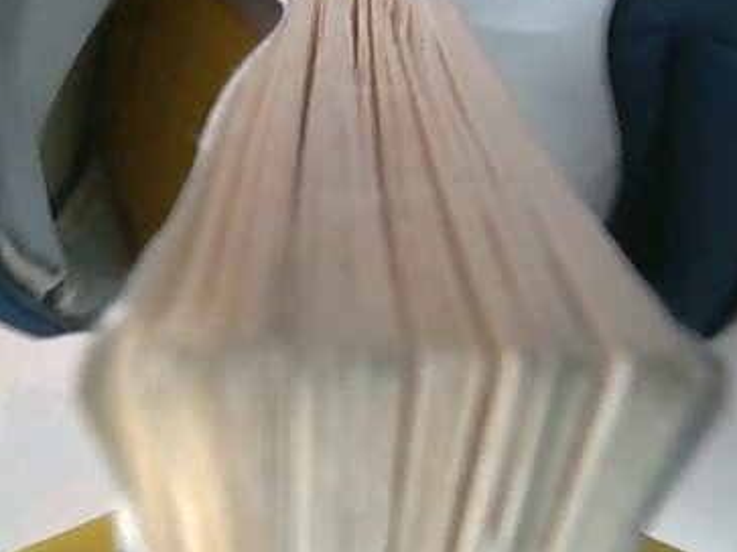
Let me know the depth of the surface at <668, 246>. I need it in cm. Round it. 26 centimetres.
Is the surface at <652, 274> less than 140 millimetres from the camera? No.
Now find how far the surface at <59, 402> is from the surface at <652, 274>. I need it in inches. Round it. ~18 inches
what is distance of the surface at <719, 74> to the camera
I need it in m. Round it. Around 0.26 metres.
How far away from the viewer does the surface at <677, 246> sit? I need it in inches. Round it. That's 10 inches.
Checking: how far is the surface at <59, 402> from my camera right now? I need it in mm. Depth: 590 millimetres.
